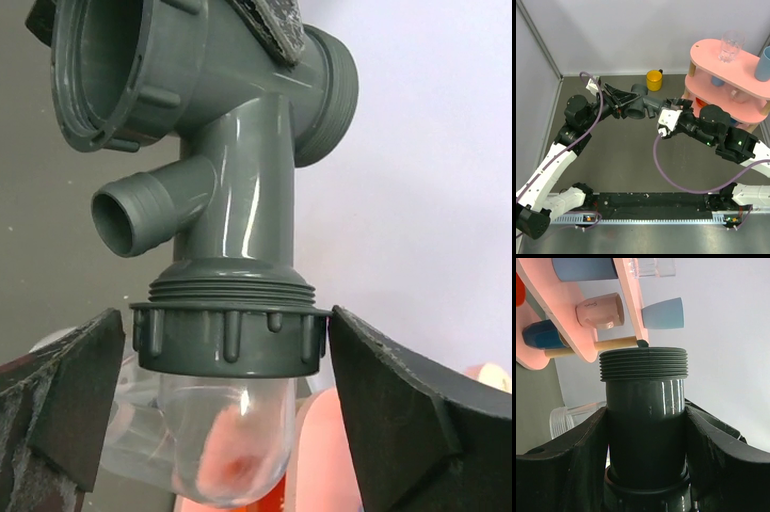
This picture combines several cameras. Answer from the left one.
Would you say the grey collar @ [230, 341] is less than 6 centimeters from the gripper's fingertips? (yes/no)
yes
